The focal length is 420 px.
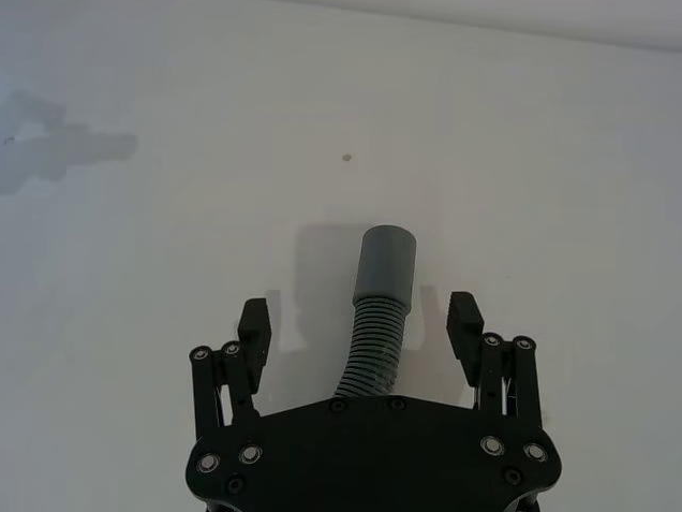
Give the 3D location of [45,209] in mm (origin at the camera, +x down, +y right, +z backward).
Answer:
(-31, -196, -275)

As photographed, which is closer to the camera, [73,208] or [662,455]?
[662,455]

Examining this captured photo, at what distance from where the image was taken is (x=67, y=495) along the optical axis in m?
0.19

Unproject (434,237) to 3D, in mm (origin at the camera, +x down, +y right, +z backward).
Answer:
(-10, 50, -227)

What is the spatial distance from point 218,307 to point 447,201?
13.9 cm

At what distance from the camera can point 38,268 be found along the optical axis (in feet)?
0.83

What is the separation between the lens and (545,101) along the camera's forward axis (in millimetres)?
259

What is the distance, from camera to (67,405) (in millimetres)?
214

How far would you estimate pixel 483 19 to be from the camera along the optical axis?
31.8 cm

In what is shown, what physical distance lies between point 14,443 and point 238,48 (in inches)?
12.00

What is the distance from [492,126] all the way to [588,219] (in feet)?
0.26

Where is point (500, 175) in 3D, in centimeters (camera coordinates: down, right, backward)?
(-4.6, 9.0, -23.9)

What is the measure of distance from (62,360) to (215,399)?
0.14 metres

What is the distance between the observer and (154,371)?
0.707 feet

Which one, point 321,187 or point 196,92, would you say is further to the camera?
point 196,92

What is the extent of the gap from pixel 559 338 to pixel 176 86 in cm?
31.4

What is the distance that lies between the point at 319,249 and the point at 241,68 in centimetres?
18.2

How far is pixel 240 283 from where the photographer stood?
0.23 m

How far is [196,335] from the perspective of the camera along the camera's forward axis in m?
0.22

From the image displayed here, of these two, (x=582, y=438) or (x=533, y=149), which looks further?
(x=533, y=149)

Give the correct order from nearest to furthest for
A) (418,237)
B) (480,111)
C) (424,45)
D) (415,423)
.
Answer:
(415,423) < (418,237) < (480,111) < (424,45)

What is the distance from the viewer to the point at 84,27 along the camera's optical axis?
0.39 meters

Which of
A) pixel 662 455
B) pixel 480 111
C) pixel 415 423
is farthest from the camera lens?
pixel 480 111
